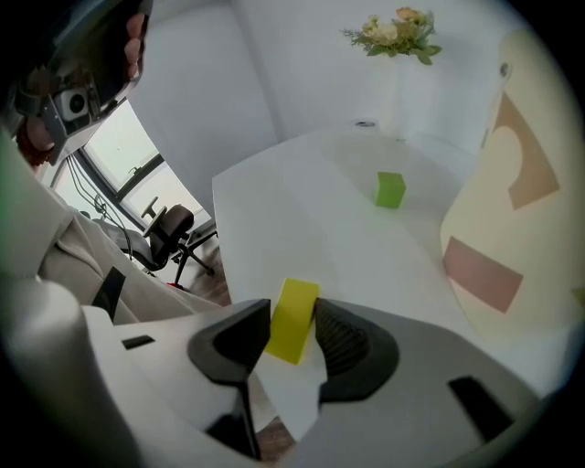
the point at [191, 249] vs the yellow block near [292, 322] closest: The yellow block near [292, 322].
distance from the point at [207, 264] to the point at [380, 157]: 137.5 cm.
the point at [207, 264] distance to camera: 112.2 cm.
